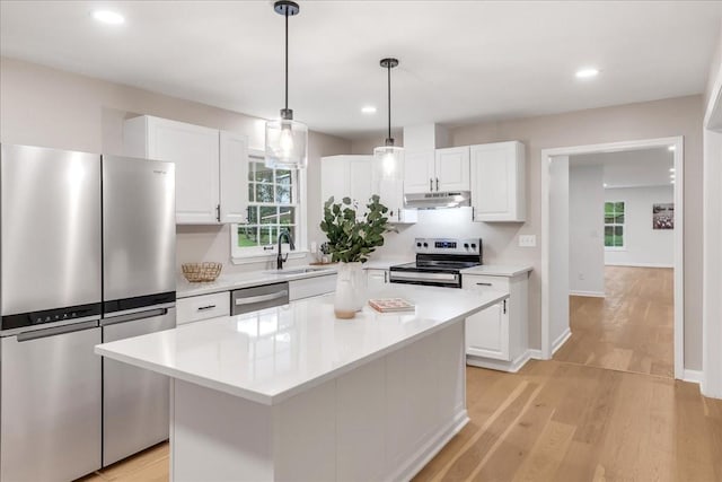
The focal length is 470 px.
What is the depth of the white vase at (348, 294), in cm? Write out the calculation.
Edge pixels: (349, 262), (349, 319)
Real size ≈ 27.5 cm
Apparent size = 319 - 262 = 57 px
Depth = focal length * real size / apparent size = 470 * 27.5 / 57 = 226.8 cm
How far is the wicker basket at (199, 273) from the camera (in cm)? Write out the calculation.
Edge pixels: (182, 273), (221, 271)
Real size ≈ 30.6 cm
Apparent size = sqrt((221 - 182)^2 + (273 - 271)^2) = 39 px
Depth = focal length * real size / apparent size = 470 * 30.6 / 39 = 368.8 cm
